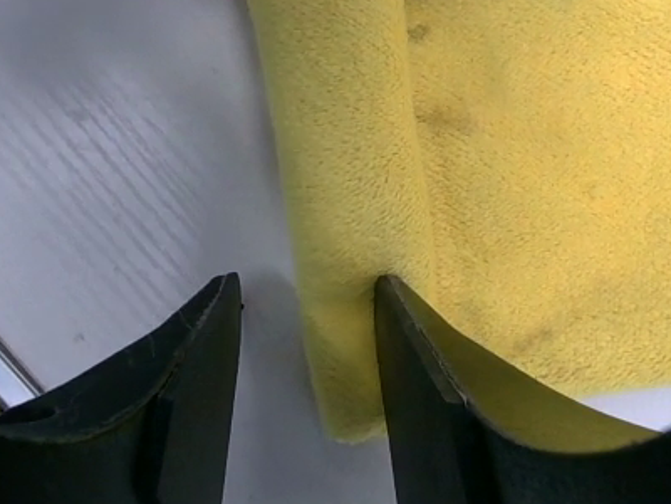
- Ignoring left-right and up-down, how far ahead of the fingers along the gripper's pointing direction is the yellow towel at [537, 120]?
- 3.0 cm.
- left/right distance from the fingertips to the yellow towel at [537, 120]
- 5.2 cm right.
